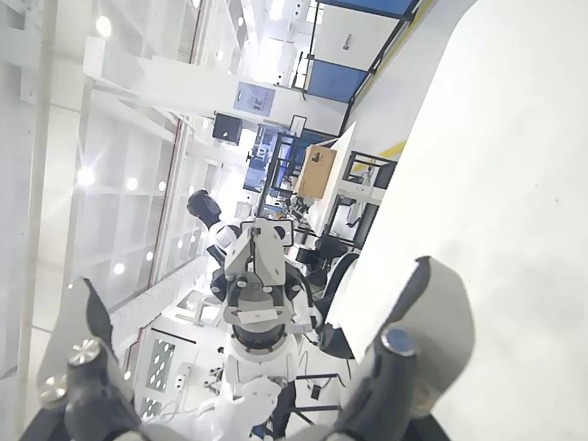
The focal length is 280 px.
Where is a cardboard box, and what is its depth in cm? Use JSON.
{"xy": [312, 182], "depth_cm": 177.6}
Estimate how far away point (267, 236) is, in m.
0.21
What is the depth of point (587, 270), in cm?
17.3
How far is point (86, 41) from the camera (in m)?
2.85
